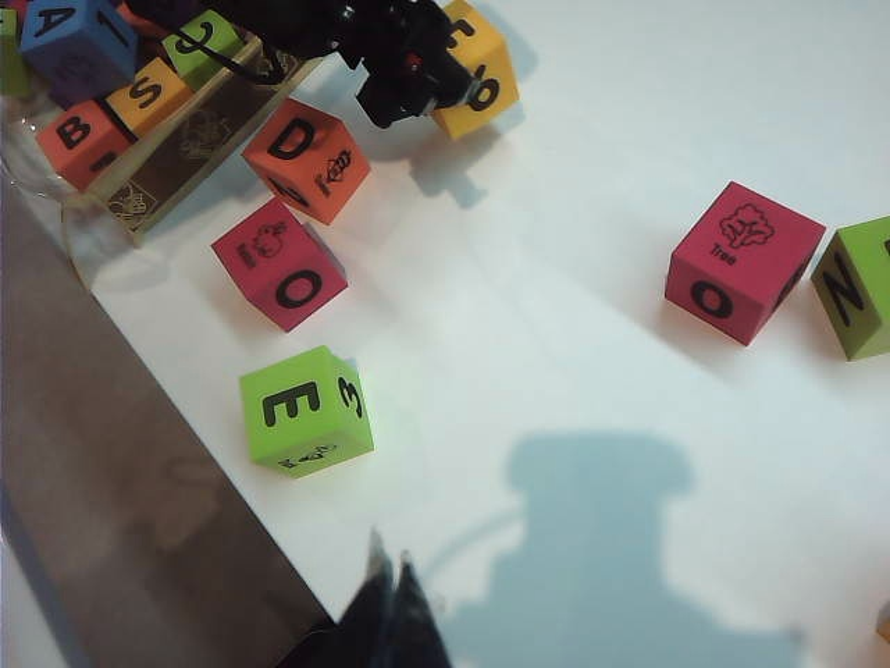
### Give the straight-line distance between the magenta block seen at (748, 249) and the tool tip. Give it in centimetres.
26.8 centimetres

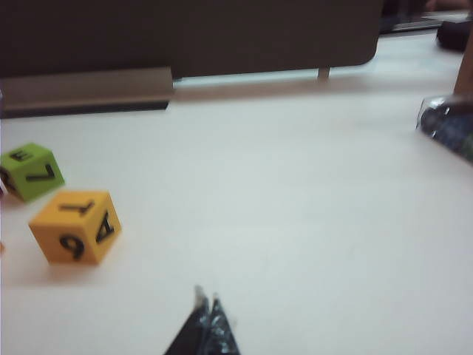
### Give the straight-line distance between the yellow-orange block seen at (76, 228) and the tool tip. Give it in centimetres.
23.0 centimetres

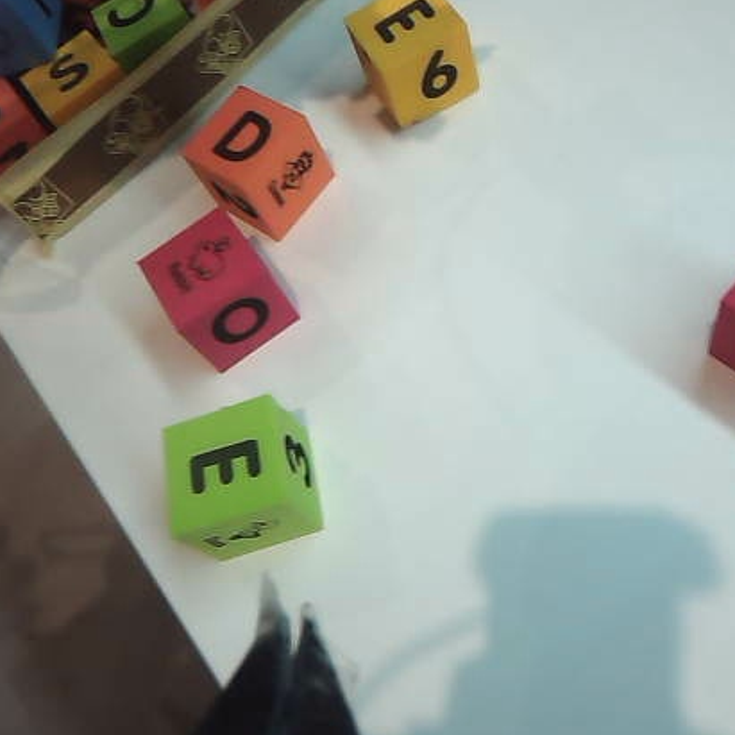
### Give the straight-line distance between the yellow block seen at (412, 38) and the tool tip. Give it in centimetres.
37.7 centimetres

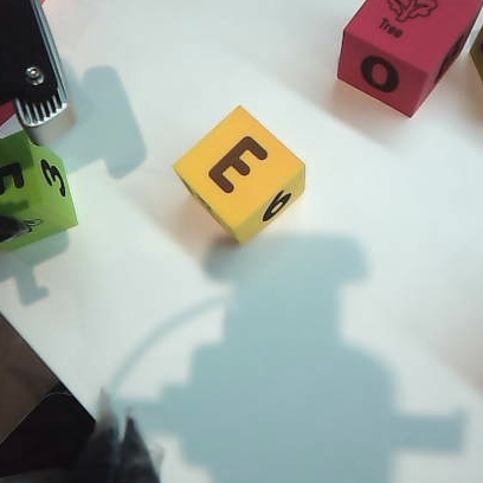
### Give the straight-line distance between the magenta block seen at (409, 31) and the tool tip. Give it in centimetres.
26.2 centimetres

